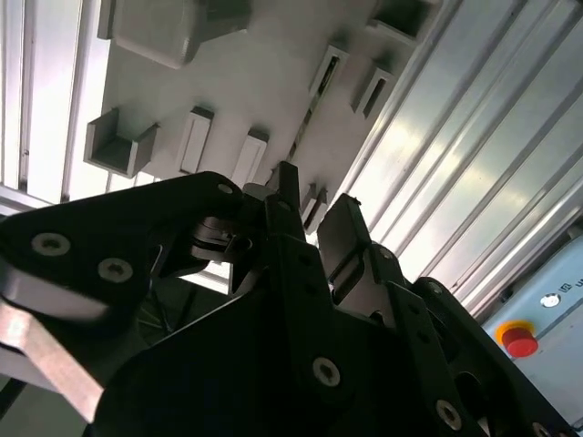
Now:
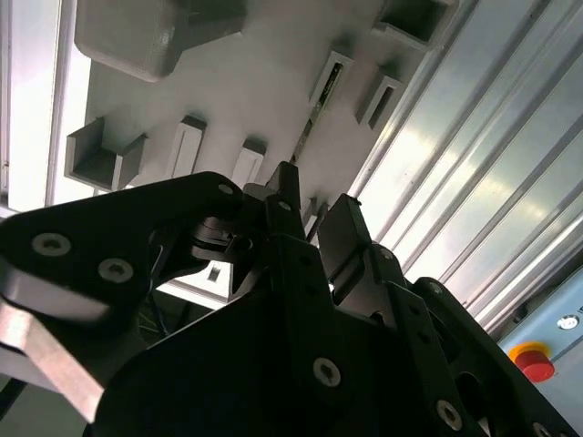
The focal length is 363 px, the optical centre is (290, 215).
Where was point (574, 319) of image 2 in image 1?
[556, 297]
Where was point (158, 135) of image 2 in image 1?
[170, 124]
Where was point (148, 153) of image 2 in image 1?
[160, 141]
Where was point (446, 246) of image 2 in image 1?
[437, 229]
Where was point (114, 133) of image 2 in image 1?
[128, 122]
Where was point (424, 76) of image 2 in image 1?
[414, 70]
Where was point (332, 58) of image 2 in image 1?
[329, 52]
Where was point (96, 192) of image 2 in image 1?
[109, 179]
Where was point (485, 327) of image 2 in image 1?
[475, 309]
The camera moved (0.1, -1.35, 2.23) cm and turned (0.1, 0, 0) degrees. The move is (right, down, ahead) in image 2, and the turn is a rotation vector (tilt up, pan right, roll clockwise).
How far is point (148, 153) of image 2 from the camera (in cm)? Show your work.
Match in image 1: (160, 141)
Lens distortion: small
Without the rotation = (160, 141) rotated by (-0.1, 0, 0) degrees = (160, 142)
Shift in x = 160 - 148 = 12 px
Pixels from centre = 160 - 290 = -130 px
Depth = (focal length * move right - pixels from centre * move ahead) / shift = (363 * 0.1 - (-130) * 2.23) / 12 = (36.3 - (-289.9)) / 12 = 326.2 / 12 = 27.2 cm
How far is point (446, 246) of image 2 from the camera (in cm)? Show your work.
Match in image 1: (437, 229)
Lens distortion: small
Without the rotation = (437, 229) rotated by (-0.1, 0, 0) degrees = (437, 230)
Shift in y = 230 - 246 = -16 px
Pixels from centre = 230 - 215 = 15 px
Depth = (focal length * move down - pixels from centre * move ahead) / shift = (363 * (-1.35) - 15 * 2.23) / (-16) = (-490.05 - 33.45) / (-16) = -523.5 / (-16) = 32.7 cm
